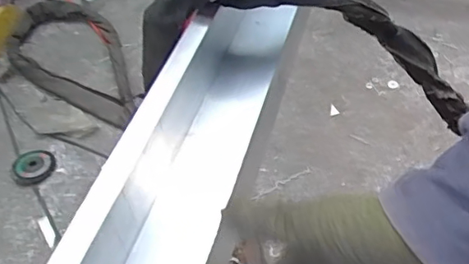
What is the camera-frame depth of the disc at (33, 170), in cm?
113.3
